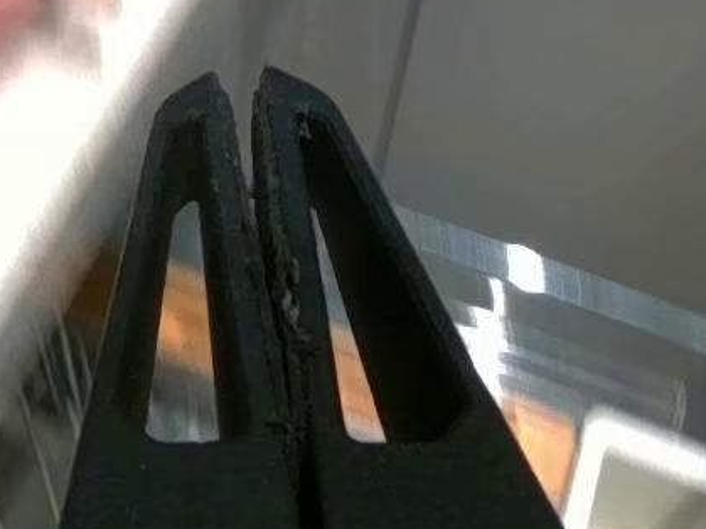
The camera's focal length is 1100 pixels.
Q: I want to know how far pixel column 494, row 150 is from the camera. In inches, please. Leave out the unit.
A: 28
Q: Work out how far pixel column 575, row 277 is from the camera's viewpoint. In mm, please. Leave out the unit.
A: 800
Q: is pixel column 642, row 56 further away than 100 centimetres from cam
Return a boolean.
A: false
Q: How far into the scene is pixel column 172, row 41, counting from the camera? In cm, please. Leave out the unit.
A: 35
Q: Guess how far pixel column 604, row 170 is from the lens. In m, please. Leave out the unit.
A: 0.70
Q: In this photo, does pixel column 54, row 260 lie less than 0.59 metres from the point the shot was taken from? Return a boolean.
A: true
